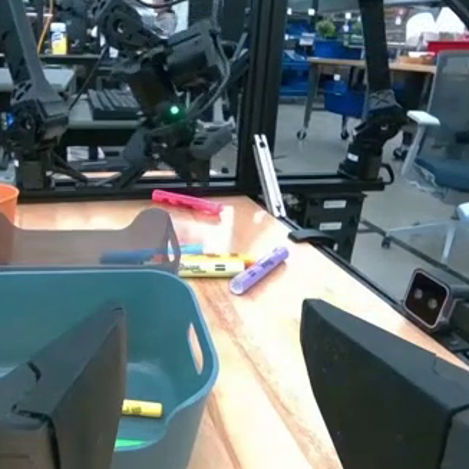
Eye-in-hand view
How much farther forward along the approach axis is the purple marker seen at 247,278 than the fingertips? About 352 mm.
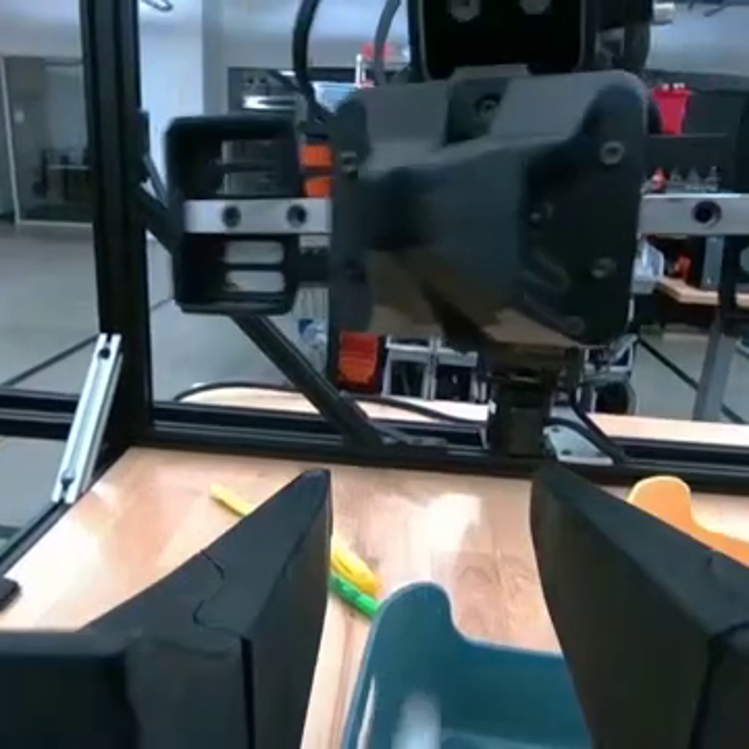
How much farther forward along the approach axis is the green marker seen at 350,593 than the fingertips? About 257 mm.
